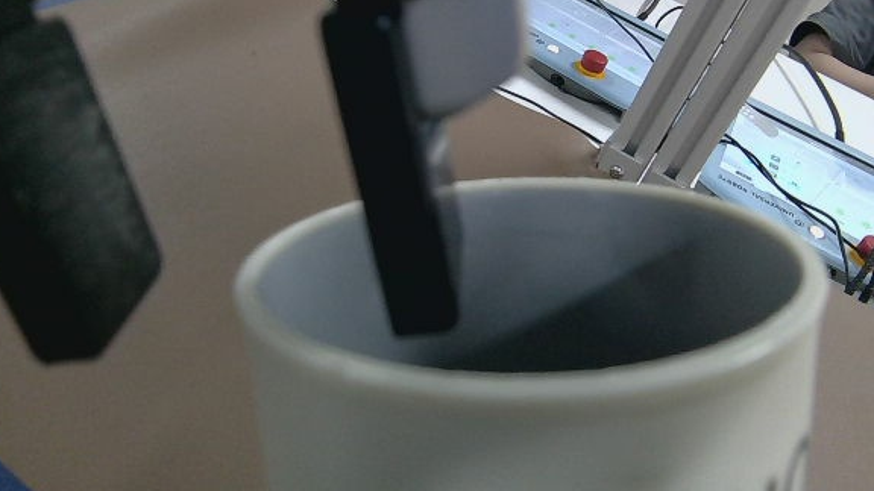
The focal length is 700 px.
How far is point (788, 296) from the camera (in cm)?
10.7
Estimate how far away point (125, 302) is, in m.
0.09
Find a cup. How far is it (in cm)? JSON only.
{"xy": [619, 382], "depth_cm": 7.4}
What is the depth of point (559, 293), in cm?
14.5
